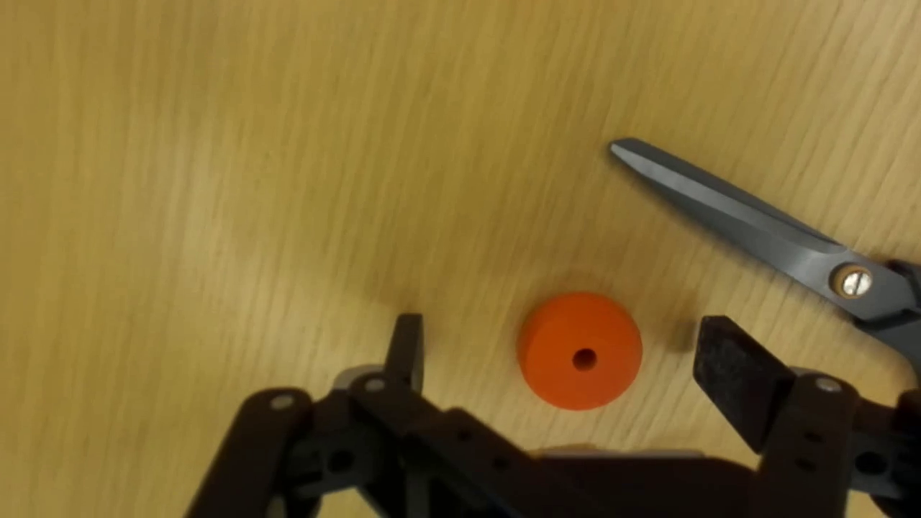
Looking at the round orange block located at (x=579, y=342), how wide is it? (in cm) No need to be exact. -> 4 cm.
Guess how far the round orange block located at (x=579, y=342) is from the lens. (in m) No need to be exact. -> 0.15 m.
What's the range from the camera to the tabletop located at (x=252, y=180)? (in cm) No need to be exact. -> 15 cm.
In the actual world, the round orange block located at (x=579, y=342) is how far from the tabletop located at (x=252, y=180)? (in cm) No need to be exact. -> 10 cm.
